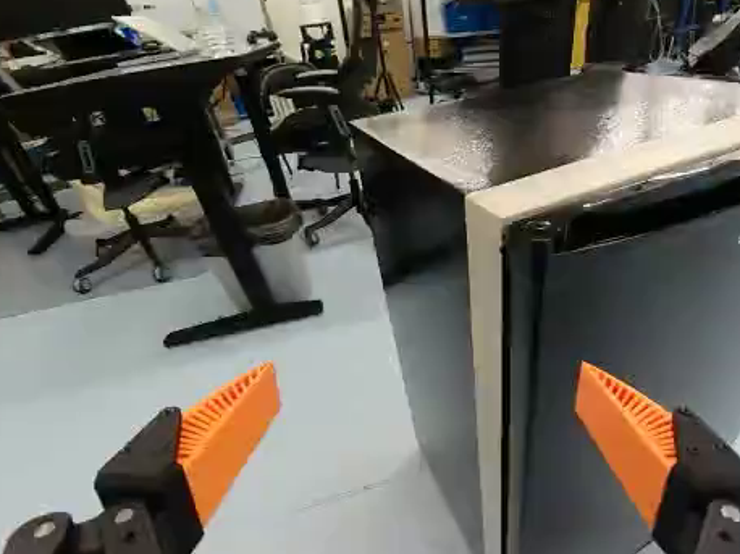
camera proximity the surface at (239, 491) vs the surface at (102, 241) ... The surface at (239, 491)
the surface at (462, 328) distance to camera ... 1.2 feet
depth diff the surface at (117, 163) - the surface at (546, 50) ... -5.9 feet
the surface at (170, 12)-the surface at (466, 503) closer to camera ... The surface at (466, 503)
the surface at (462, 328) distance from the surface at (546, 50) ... 13.4 feet
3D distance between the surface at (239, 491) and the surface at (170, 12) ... 14.9 feet
